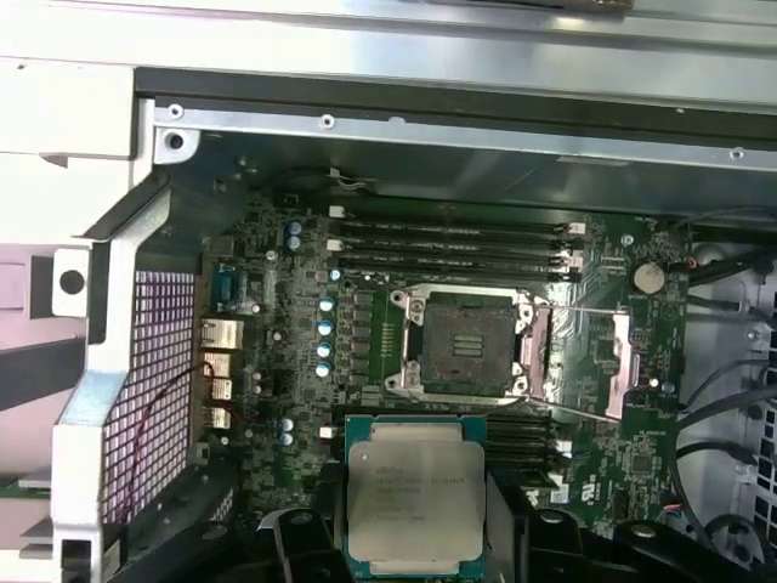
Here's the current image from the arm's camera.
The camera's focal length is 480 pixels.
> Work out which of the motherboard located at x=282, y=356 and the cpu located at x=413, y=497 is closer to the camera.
the cpu
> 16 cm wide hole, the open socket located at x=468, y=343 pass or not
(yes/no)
yes
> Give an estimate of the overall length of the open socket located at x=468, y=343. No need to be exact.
13 cm
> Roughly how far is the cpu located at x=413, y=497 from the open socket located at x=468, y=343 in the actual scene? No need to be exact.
17 cm
